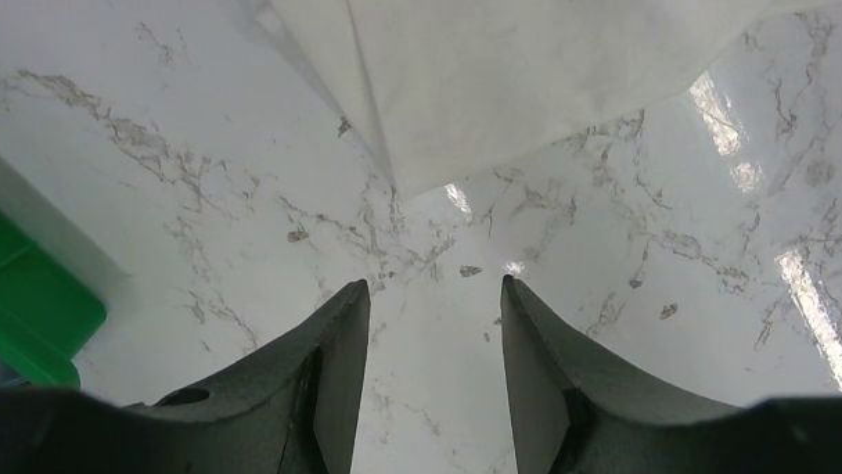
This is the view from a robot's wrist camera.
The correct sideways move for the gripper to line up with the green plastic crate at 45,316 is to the left.
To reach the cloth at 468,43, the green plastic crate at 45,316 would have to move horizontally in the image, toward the right.
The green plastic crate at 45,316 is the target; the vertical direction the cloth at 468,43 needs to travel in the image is down.
